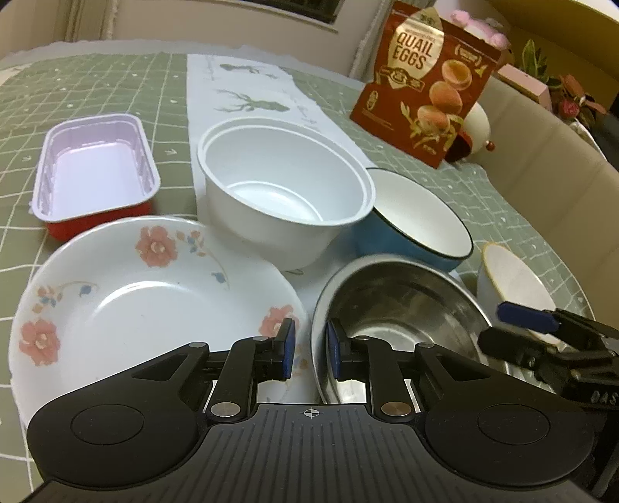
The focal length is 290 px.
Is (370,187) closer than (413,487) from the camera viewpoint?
No

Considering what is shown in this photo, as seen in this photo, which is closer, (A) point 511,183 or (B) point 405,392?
(B) point 405,392

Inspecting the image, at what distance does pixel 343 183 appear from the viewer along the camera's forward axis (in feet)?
0.86

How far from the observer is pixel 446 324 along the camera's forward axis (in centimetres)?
20.6

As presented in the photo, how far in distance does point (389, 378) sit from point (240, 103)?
0.54m

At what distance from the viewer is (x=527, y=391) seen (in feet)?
0.18

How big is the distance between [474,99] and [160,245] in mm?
683

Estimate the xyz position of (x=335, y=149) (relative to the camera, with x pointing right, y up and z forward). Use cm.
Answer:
(2.5, 10.4, 27.0)

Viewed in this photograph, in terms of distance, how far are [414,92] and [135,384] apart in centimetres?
68.4

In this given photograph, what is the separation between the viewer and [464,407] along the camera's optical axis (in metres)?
0.06

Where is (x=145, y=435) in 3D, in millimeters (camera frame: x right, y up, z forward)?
(-35, -39, 46)

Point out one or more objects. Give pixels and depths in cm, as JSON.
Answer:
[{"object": "white egg-shaped ornament", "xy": [477, 128], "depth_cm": 64.9}, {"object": "white plastic bowl", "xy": [279, 181], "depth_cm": 29.6}, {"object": "pink tray", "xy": [92, 170], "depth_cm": 23.0}, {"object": "steel bowl", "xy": [406, 309], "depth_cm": 21.2}, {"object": "flowered plate", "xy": [128, 309], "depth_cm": 16.2}, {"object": "blue bowl", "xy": [418, 216], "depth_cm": 31.2}]

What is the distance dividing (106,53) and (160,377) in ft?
3.18

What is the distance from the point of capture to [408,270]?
0.20 m

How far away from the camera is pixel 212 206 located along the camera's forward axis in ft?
0.65

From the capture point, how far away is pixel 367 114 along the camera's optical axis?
0.62 m

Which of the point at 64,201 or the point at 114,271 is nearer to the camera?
the point at 114,271

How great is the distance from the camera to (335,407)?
0.06 metres
